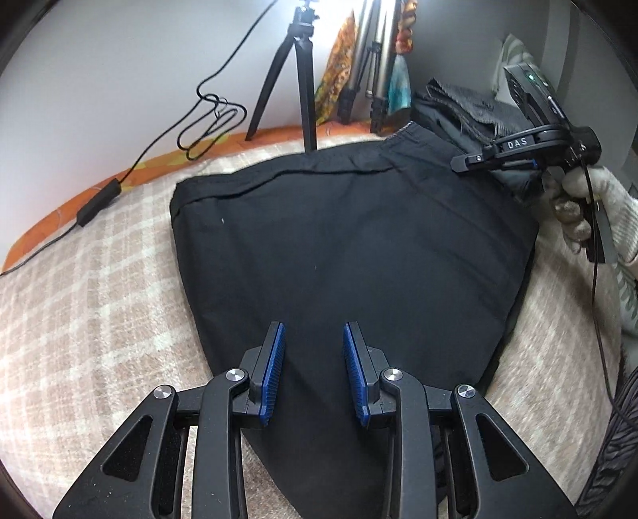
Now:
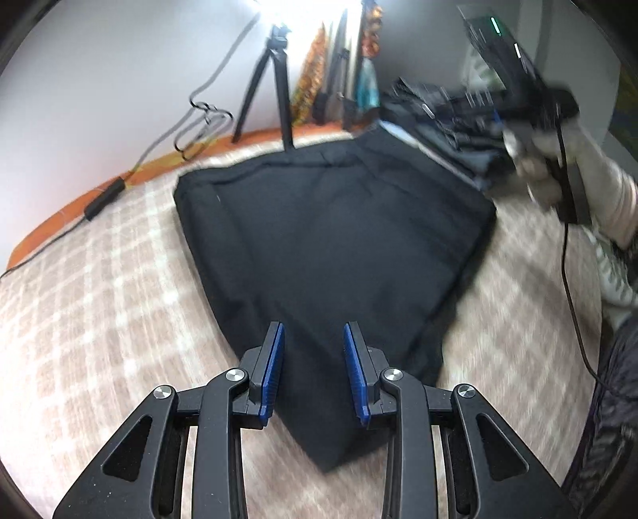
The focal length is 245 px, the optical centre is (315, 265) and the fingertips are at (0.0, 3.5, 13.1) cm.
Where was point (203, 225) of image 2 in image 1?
[201, 250]
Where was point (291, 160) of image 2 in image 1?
[312, 167]
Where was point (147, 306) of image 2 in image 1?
[134, 346]
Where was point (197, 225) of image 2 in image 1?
[195, 248]
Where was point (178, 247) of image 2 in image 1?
[172, 272]
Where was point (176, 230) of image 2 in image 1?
[171, 250]
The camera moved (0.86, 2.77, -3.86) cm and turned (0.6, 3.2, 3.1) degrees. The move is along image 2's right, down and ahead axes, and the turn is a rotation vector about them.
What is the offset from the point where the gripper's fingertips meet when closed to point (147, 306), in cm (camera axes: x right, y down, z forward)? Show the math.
Match in image 1: (134, 346)
Lens distortion: too large to triangulate
Estimated depth ≈ 14.3 cm
Right of the camera ≈ -12.0 cm
Down from the camera ≈ 2.9 cm
Offset = (right, down, depth) - fingertips = (-12.0, 2.9, 14.3) - (0.0, 3.5, 13.1) = (-12.0, -0.6, 1.2) cm
Between the fingers? no
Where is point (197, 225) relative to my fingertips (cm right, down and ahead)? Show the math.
Match in image 1: (195, 248)
Lens distortion: too large to triangulate
Estimated depth ≈ 17.6 cm
Right of the camera ≈ -9.3 cm
Down from the camera ≈ -3.2 cm
Offset = (right, down, depth) - fingertips = (-9.3, -3.2, 17.6) - (0.0, 3.5, 13.1) = (-9.3, -6.7, 4.5) cm
Between the fingers? no
